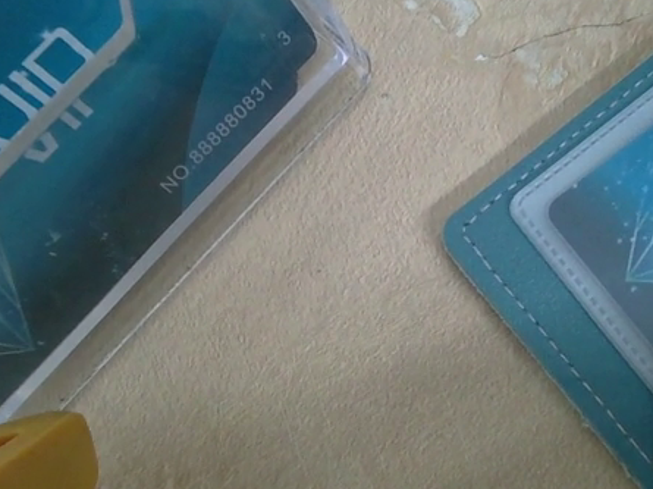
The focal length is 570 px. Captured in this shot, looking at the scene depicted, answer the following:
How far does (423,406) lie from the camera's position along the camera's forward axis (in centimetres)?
10.5

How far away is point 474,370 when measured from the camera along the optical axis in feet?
0.342

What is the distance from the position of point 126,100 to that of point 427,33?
0.199 feet

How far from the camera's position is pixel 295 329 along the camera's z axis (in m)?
0.111

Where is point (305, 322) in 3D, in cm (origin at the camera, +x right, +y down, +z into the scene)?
(-0.4, 1.5, 11.1)

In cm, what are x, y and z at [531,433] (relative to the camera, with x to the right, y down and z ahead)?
(3.7, 3.4, 10.1)

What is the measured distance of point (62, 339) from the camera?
0.109 m

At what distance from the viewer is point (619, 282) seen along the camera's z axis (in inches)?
3.80

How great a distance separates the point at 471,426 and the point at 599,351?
26 mm

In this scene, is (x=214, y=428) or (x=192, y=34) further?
(x=214, y=428)

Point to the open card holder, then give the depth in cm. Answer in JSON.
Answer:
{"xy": [548, 298], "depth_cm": 10.0}

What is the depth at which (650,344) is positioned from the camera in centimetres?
9.5

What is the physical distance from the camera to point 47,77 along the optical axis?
0.287 feet

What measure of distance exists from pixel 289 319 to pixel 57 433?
0.139ft

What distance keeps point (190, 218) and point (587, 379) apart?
78 mm

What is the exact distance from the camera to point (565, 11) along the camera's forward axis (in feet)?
0.361
